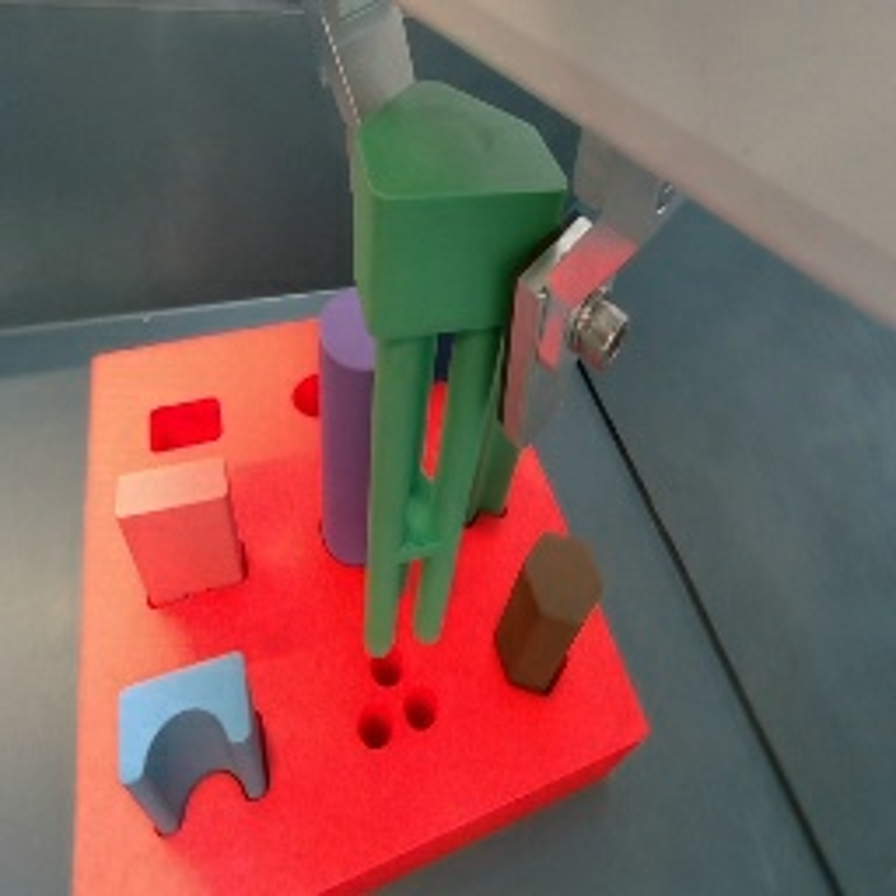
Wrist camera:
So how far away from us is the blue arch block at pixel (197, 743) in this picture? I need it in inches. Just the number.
7.5

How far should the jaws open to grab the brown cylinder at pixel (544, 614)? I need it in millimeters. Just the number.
30

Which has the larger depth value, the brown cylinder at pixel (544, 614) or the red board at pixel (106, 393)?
red board

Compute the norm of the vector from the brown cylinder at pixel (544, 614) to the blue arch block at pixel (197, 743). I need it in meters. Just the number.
0.131

